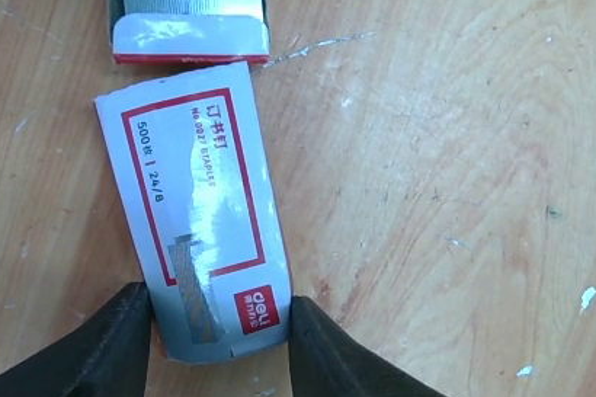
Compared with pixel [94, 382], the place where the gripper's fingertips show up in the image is higher.
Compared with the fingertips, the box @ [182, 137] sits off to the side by 0.01m left.
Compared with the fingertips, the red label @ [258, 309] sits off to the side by 0.01m right.
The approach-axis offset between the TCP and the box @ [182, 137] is 0.02m.
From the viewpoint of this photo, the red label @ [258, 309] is 0.14m away.
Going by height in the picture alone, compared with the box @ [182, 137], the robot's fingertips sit lower.
